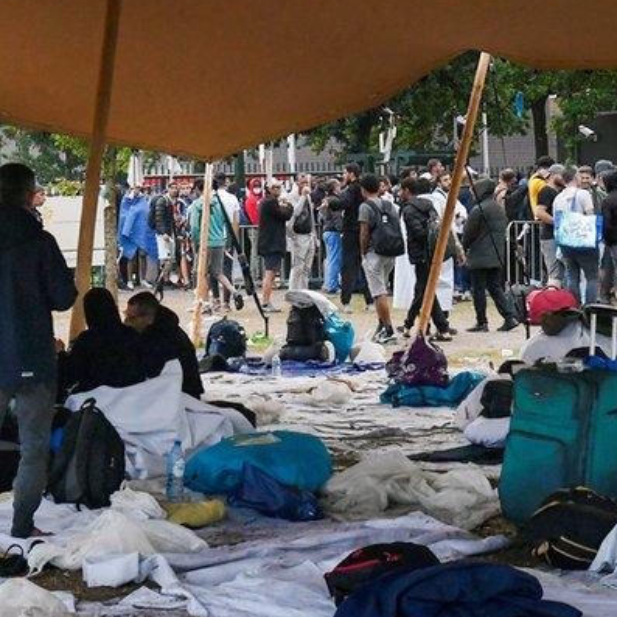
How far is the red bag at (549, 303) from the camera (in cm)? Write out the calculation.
Edges: (527, 318), (576, 298)
Real span ≈ 36.2 cm
Span in the image = sqrt((576 - 527)^2 + (318 - 298)^2) = 53 px
Focal length ≈ 1630 px
Distance = focal length * real span / span in the image = 1630 * 36.2 / 53 = 1113.3 cm
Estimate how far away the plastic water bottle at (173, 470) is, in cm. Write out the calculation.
Edges: (176, 439), (174, 501)
Real span ≈ 36.0 cm
Span in the image = sqrt((176 - 174)^2 + (501 - 439)^2) = 62 px
Distance = focal length * real span / span in the image = 1630 * 36.0 / 62 = 946.5 cm
